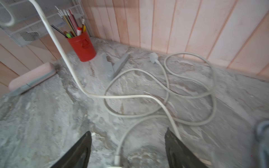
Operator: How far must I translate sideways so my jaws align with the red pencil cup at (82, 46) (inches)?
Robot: 8.4 inches to the left
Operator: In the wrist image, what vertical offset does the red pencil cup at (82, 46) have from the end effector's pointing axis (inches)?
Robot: 1.5 inches up
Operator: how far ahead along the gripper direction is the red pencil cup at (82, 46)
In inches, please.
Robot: 14.8 inches
